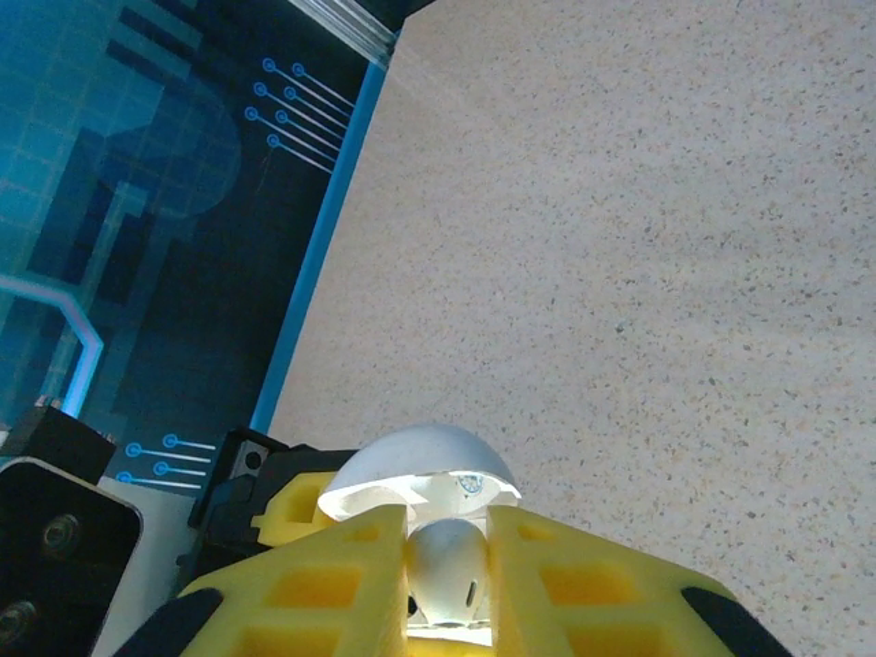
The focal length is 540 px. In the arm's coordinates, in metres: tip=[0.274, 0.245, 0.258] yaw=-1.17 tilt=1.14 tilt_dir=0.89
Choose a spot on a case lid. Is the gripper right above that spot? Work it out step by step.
Case lid: pixel (424, 466)
Going straight down, the gripper lands at: (824, 576)
Error right in the picture ~ -0.006 m
Error up in the picture ~ 0.012 m
Picture right, in the arm's axes = (cos(yaw), sin(yaw)) = (cos(-1.17), sin(-1.17)) = (0.390, -0.921)
Picture up, in the arm's axes = (-sin(yaw), cos(yaw)) = (0.921, 0.390)
Move = error right * picture right + error up * picture up = -0.006 * (0.390, -0.921) + 0.012 * (0.921, 0.390) = (0.009, 0.010) m
New position = tip + move = (0.274, 0.245) + (0.009, 0.010) = (0.283, 0.255) m
Length of the move = sqrt(0.009**2 + 0.010**2) = 0.013 m
Lined up (within 0.02 m)? 0.013 < 0.02, so yes
